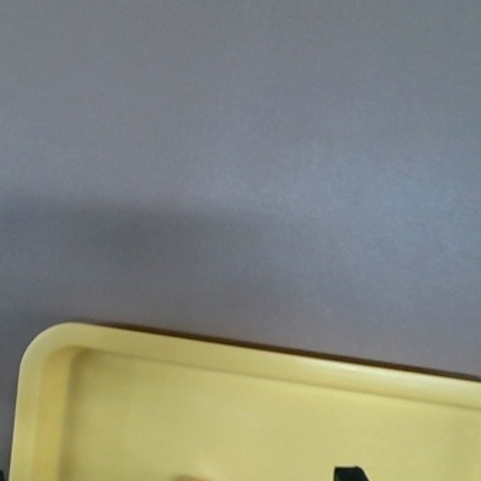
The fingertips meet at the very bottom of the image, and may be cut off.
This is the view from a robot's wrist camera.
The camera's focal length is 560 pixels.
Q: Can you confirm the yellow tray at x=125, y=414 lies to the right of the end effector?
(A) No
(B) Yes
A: (A)
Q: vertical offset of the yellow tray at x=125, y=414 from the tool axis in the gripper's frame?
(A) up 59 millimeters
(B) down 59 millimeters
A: (B)
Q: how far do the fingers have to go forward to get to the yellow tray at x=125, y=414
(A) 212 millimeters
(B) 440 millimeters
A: (A)
